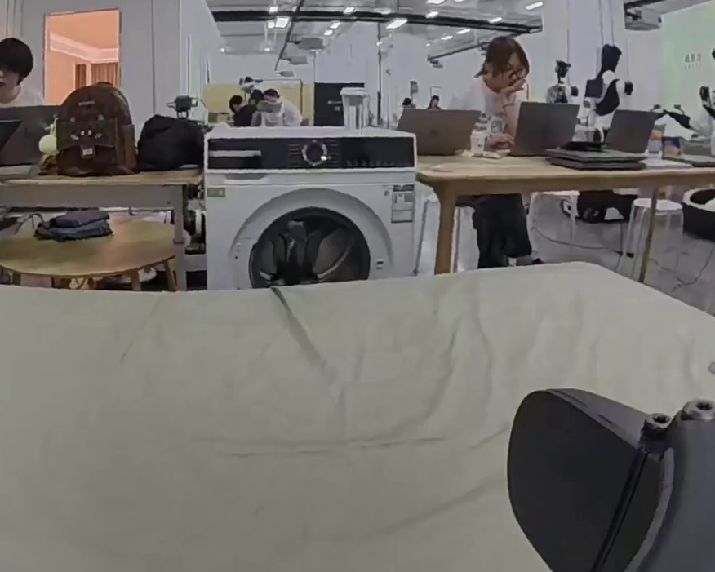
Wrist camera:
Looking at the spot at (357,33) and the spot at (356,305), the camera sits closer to the spot at (356,305).
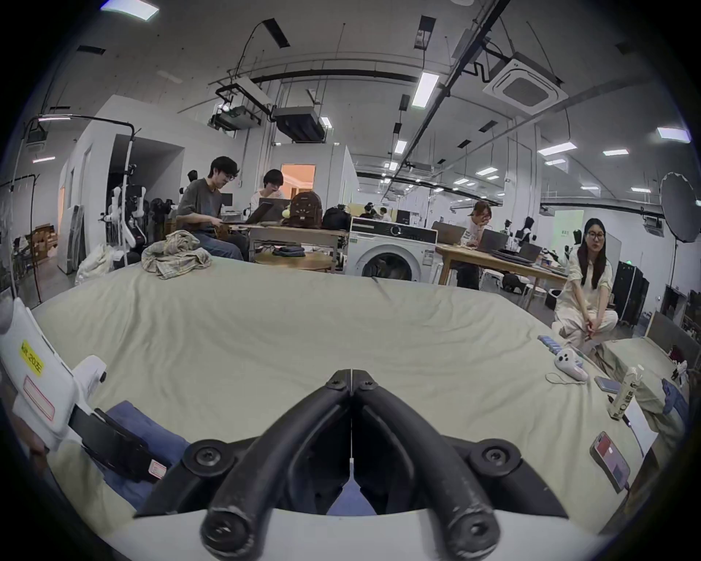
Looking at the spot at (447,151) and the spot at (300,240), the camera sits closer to the spot at (300,240).
